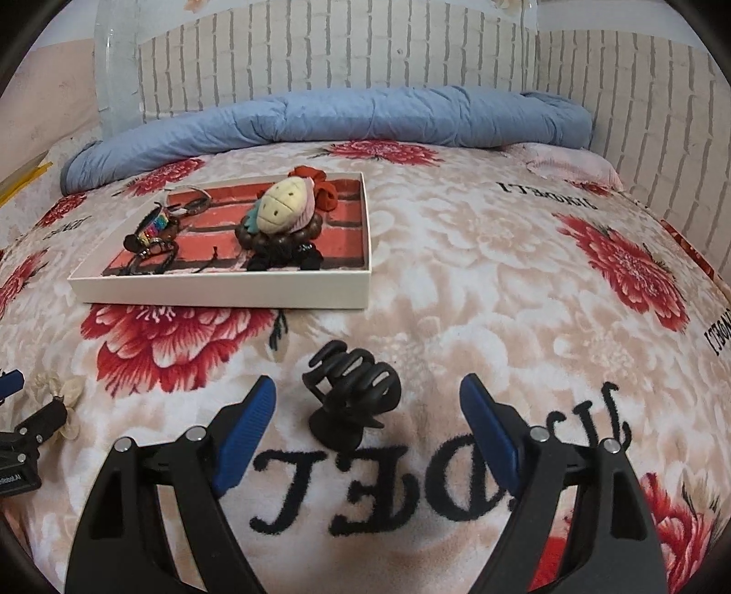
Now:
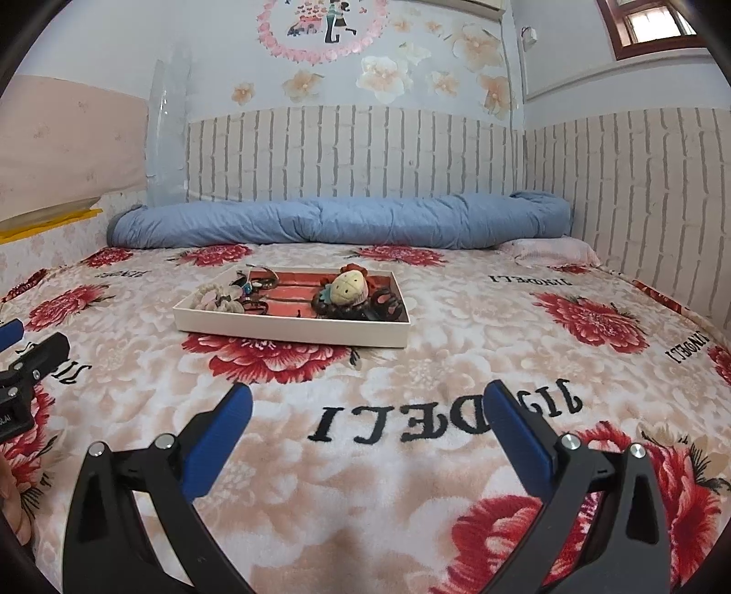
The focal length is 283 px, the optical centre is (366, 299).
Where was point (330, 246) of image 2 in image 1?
[296, 145]
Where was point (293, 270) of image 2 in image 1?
[232, 183]
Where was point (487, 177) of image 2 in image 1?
[491, 73]
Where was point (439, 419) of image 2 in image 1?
[405, 486]
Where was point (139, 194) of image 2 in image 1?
[93, 131]
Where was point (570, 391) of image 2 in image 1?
[619, 411]
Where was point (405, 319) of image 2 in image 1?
[361, 261]
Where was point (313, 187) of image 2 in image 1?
[283, 84]
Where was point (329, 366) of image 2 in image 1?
[236, 353]
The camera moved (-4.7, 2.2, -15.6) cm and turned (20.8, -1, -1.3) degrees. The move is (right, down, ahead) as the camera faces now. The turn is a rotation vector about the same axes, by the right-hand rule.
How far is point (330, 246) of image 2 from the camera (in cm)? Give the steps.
Same point in image 1: (296, 145)
Lens distortion: too large to triangulate
Depth by eye ≈ 91.1 cm
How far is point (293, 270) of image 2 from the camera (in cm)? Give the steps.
Same point in image 1: (232, 183)
Lens distortion: too large to triangulate
Depth by eye ≈ 56.0 cm
